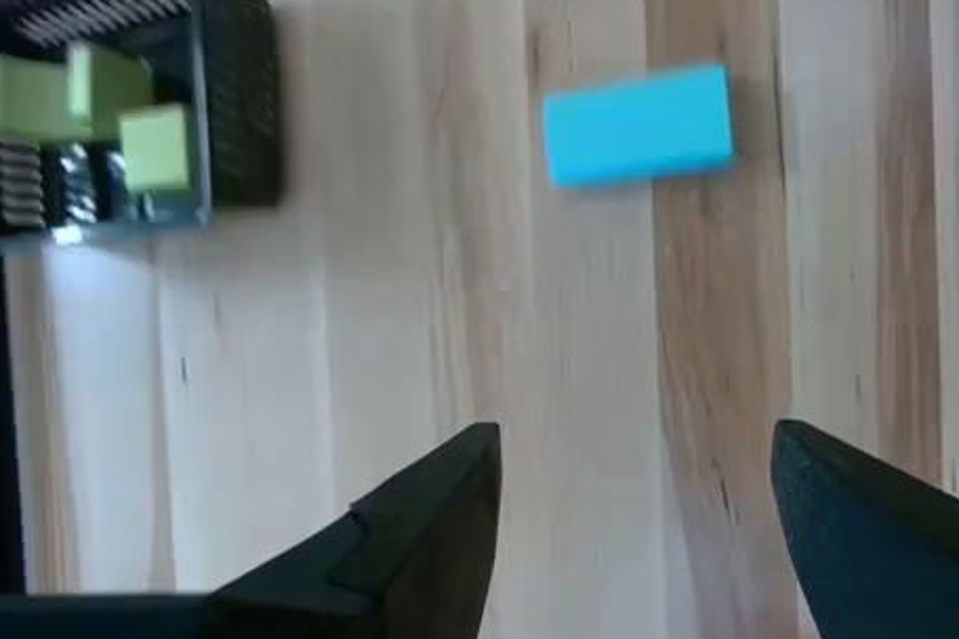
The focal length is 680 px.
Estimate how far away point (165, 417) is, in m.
0.30
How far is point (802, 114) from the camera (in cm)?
21.7
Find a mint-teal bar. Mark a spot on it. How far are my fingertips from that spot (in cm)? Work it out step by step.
Where the fingertips would meet: pixel (647, 457), depth ≈ 11.0 cm
Mint-teal bar: pixel (642, 129), depth ≈ 21.9 cm
Forward = object depth - fingertip depth = 21.9 - 11.0 = 10.9 cm
Right of the fingertips ≈ 0.9 cm
Down from the fingertips ≈ -8.6 cm
Distance = √(forward² + right² + down²) = √(10.9² + 0.9² + (-8.6)²) = 13.9 cm
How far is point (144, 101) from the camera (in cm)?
28.7
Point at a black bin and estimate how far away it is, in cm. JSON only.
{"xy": [1, 194], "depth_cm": 29.2}
